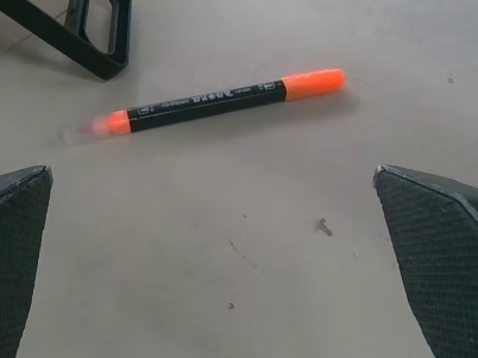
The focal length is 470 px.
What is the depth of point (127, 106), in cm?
24.0
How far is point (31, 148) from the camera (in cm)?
22.6
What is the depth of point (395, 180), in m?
0.095
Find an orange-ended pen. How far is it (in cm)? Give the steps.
Location: (308, 85)
Edges: (76, 131), (344, 77)
Size in the image = √((344 − 76)² + (131 − 77)²) = 273 px
Real size ≈ 13.6 cm
Depth = focal length × real size ÷ size in the image = 470 × 13.6 ÷ 273 = 23.4 cm
